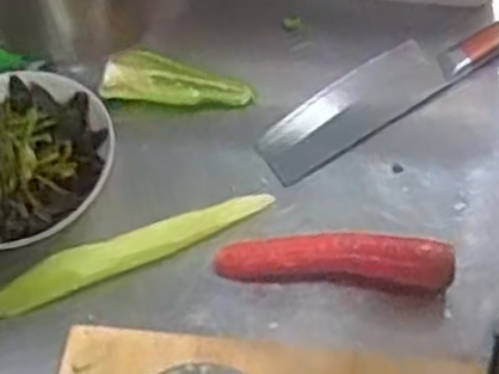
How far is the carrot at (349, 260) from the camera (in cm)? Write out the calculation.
Opposite edges: (218, 251), (455, 269)
Real size ≈ 19.3 cm
Size in the image = √((455 - 218)² + (269 - 251)²) = 238 px
Focal length ≈ 850 px
Depth = focal length · real size / size in the image = 850 · 19.3 / 238 = 68.9 cm
